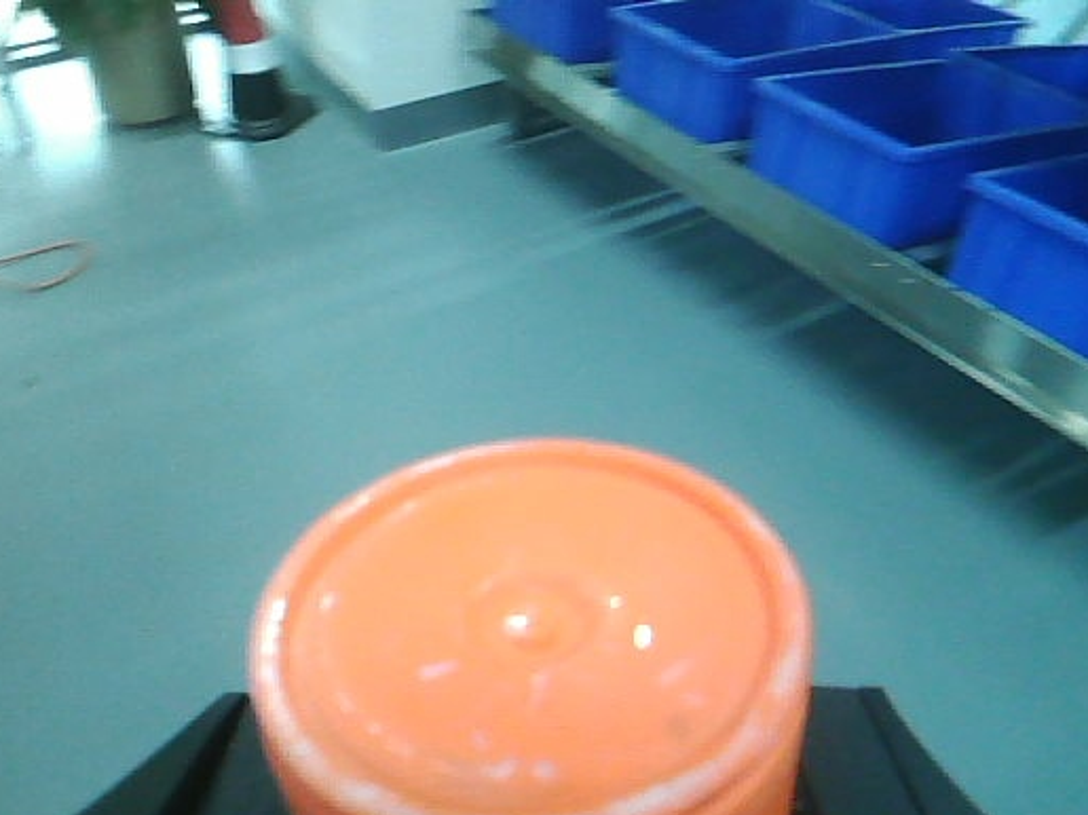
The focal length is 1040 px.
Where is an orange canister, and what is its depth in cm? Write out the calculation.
Pixel: (529, 636)
Endpoints: (260, 726), (805, 726)
Apparent span = 805 − 260 = 545 px
Actual span ≈ 4.8 cm
Depth = focal length × actual span ÷ apparent span = 1040 × 4.8 ÷ 545 = 9.2 cm
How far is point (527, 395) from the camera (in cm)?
191.1
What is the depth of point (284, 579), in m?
0.10
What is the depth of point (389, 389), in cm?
193.9
